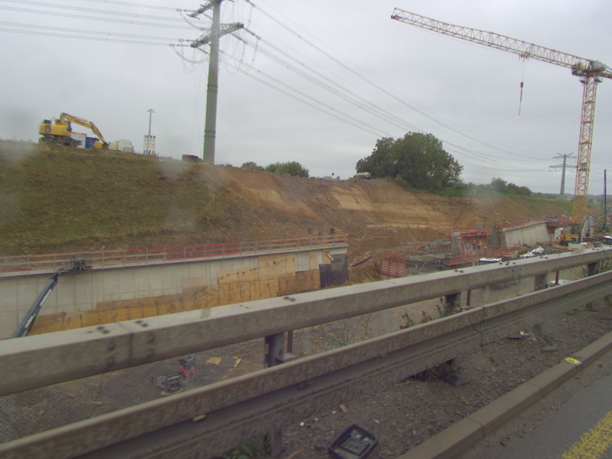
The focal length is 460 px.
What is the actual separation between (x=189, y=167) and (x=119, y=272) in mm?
22754

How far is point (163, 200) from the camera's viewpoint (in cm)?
4870

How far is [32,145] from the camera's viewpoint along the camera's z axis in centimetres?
4603

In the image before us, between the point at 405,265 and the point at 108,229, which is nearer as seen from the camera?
the point at 108,229

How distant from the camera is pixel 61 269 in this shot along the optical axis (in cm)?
3206

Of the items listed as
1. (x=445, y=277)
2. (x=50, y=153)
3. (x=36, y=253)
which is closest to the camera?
(x=36, y=253)

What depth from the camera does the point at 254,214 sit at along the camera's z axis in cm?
5471

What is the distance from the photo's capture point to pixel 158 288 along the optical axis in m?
39.5

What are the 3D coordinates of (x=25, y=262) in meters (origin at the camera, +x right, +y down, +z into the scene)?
(-20.20, 2.32, 32.29)

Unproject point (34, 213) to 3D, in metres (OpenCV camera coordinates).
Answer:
(-23.81, -1.33, 39.14)

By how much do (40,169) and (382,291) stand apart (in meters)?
37.7

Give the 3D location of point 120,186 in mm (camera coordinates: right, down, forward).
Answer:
(-19597, -4357, 47543)

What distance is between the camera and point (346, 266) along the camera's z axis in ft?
184

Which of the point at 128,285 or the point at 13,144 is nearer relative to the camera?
the point at 128,285

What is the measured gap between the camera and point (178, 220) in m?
47.1

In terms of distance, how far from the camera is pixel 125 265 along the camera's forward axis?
3728 centimetres

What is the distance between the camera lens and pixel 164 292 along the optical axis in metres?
39.8

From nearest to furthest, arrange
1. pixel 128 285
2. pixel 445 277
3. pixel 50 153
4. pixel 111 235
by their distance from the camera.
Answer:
pixel 128 285
pixel 111 235
pixel 50 153
pixel 445 277

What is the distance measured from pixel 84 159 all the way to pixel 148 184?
7145 mm

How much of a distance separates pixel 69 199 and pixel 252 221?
1957cm

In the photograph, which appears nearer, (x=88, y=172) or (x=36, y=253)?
(x=36, y=253)

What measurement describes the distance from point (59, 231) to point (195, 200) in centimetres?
1570

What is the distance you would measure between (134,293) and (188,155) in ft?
97.3
